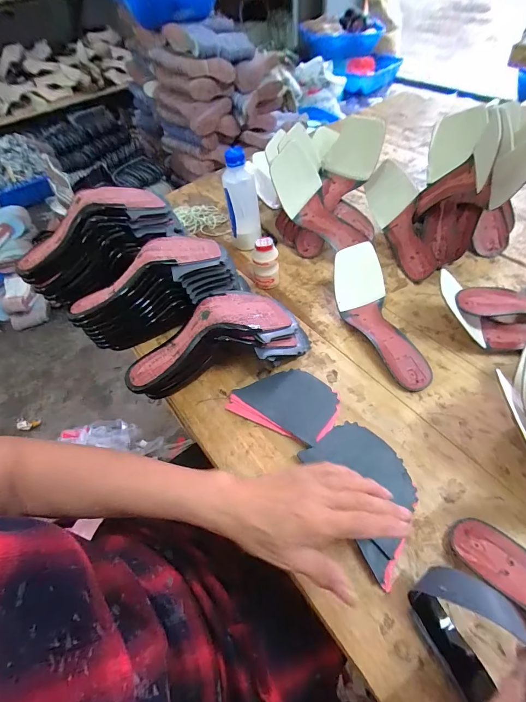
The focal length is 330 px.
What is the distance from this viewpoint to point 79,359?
4.561ft

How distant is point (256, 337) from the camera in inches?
17.19

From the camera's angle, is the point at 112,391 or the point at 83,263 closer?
the point at 83,263

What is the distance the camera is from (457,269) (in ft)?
1.915

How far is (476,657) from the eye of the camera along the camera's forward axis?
28.7 cm

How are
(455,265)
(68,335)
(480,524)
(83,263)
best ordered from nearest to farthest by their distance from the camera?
(480,524)
(83,263)
(455,265)
(68,335)

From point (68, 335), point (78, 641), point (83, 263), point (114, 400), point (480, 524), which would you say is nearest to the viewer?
point (78, 641)

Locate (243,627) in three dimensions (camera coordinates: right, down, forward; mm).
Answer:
(-23, 328, 390)

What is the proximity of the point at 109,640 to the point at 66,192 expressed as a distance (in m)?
1.910

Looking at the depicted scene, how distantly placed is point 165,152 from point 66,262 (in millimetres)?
1730

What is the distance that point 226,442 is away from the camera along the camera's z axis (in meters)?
0.421

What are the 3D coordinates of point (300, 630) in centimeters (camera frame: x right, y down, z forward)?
(4.3, 32.5, 38.2)

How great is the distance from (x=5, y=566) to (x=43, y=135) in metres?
2.058

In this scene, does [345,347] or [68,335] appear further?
[68,335]

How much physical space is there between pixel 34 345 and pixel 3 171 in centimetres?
149.1

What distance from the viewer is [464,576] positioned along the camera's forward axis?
271mm

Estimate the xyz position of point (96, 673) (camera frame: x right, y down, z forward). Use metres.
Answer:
(-0.097, 0.188, 0.192)

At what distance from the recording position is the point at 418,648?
0.293 meters

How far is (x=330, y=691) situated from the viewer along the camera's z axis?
1.203ft

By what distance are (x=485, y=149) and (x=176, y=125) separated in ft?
5.336

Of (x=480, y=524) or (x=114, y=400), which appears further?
(x=114, y=400)

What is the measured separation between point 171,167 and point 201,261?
5.965 ft

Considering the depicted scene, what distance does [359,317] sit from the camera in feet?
1.706
